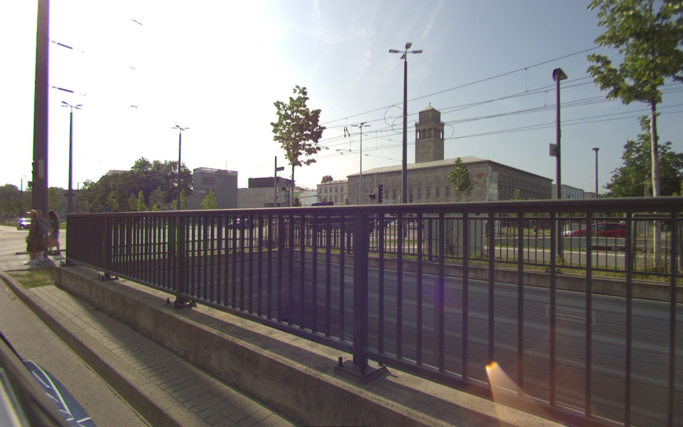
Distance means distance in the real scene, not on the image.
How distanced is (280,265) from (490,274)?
609 centimetres

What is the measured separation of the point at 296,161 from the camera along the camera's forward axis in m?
12.7

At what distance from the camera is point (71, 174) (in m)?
41.8

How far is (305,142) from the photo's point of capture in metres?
12.7

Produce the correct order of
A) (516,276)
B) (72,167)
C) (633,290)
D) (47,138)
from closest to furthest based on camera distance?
(633,290), (516,276), (47,138), (72,167)

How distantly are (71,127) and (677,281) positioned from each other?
173 feet

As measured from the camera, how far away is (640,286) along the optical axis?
18.2 feet

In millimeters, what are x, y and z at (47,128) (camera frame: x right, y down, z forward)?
(-10017, -2824, 12318)

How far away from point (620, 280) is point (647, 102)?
3.25 metres

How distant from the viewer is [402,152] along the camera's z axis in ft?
91.3

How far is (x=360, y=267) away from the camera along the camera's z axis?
9108 millimetres

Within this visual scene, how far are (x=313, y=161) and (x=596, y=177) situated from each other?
15391 mm

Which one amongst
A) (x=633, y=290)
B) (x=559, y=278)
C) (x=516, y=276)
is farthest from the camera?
(x=516, y=276)

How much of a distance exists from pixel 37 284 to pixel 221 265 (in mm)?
3719

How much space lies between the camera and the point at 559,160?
339 inches

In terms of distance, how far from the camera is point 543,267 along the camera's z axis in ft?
26.1

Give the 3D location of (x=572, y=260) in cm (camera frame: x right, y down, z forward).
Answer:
(563, 112, 846)

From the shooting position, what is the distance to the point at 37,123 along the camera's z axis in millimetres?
12002

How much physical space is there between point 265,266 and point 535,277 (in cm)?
696

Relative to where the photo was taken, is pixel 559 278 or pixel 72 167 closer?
pixel 559 278

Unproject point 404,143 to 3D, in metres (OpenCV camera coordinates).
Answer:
(5.39, -5.30, 27.98)

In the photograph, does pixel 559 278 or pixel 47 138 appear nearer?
pixel 559 278

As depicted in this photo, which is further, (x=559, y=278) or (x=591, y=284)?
(x=559, y=278)
